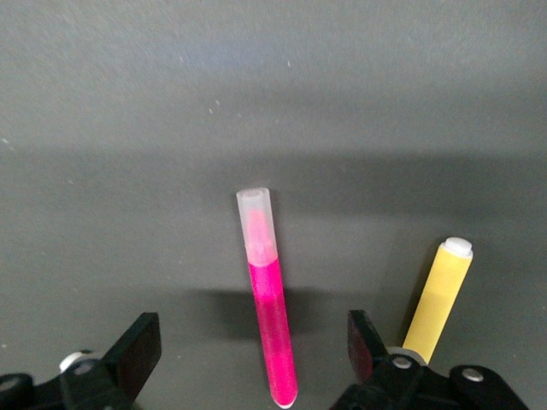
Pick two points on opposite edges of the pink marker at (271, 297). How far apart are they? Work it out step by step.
Physical size ~ 1.5 cm
Edges: (254, 300), (283, 296)
Size in pixels = sqrt((283 - 254)**2 + (300 - 296)**2) = 29 px
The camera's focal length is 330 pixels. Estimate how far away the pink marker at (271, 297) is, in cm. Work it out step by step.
Distance from the camera = focal length * physical size / size in pixels = 330 * 1.5 / 29 = 17.1 cm
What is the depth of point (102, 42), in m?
0.14
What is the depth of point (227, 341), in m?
0.20
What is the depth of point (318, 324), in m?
0.19
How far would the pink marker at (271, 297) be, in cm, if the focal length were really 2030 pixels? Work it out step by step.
Distance from the camera = focal length * physical size / size in pixels = 2030 * 1.5 / 29 = 105.0 cm
